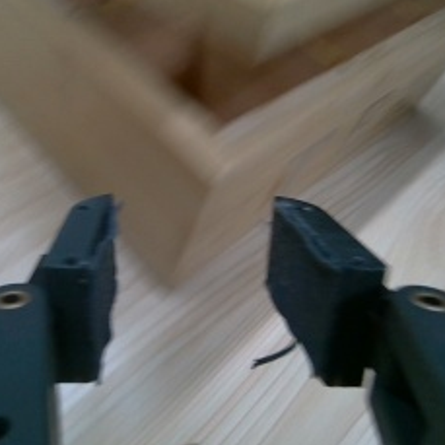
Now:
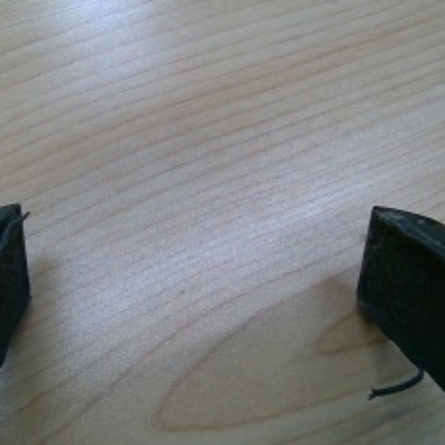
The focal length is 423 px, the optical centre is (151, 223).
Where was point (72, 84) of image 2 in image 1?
out of view
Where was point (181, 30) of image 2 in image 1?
out of view
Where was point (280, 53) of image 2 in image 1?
out of view
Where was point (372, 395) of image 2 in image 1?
moved
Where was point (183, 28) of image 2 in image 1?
out of view
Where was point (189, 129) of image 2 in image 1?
out of view
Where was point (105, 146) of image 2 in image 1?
out of view
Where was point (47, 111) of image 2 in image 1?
out of view
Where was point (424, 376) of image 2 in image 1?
on the gripper
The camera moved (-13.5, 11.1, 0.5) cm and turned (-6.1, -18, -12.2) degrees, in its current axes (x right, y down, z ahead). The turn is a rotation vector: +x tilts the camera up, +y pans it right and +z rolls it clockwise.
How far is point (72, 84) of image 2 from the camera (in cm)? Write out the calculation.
In image 1: out of view, so can't triangulate
Estimated depth ≈ 14.3 cm
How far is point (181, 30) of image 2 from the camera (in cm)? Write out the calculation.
In image 1: out of view, so can't triangulate
Estimated depth ≈ 15.4 cm
